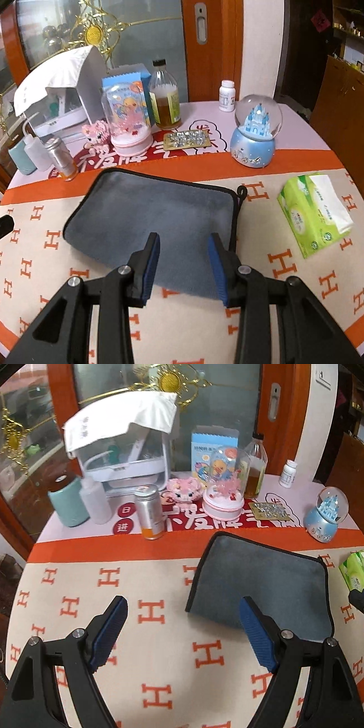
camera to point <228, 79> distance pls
approx. 20.7in
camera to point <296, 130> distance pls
approx. 17.9in
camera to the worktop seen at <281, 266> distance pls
approx. 8.7in
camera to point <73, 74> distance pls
approx. 12.4in
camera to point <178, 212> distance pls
approx. 11.4in
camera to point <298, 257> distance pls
approx. 8.8in
